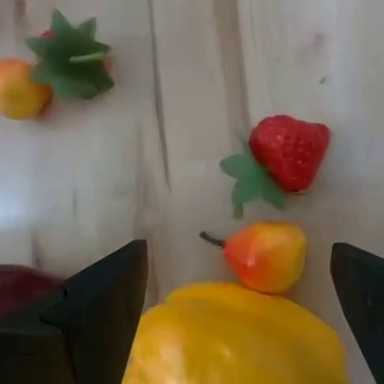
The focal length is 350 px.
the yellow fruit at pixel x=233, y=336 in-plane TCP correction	left 0.3 centimeters; down 2.0 centimeters
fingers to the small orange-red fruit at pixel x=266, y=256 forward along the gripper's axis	1.8 centimeters
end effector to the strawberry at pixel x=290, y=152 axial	3.2 centimeters
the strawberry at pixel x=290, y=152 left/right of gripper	right
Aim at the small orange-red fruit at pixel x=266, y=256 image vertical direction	down
